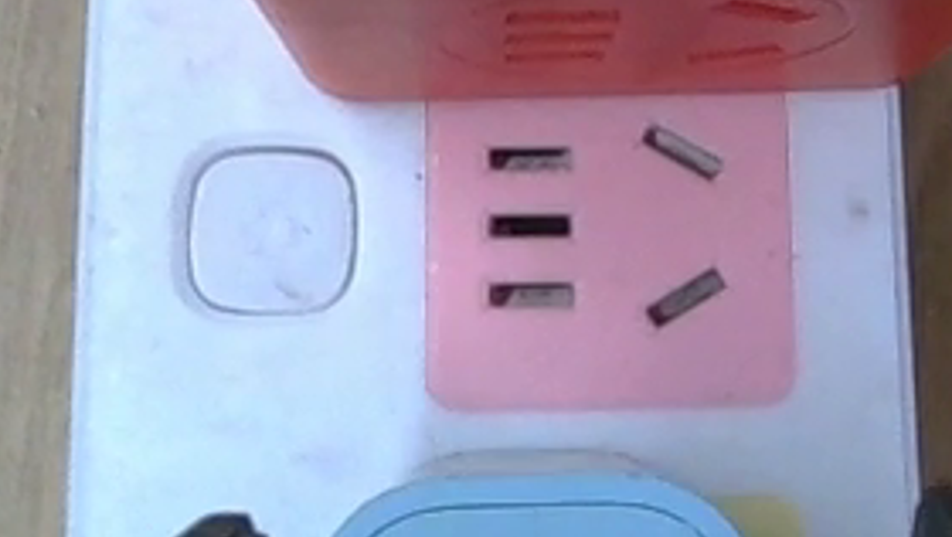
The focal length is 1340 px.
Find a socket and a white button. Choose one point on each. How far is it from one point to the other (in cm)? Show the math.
Socket: at (606, 232), depth ≈ 12.3 cm
White button: at (266, 209), depth ≈ 12.3 cm
Offset across the image ≈ 3.1 cm
Depth offset = 12.3 - 12.3 = 0.0 cm
Straight-line distance = √(offset across the image² + depth offset²) = √(3.1² + 0.0²) = 3.1 cm
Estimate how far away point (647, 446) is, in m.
0.120
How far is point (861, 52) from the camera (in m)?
0.110
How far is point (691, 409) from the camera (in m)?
0.121
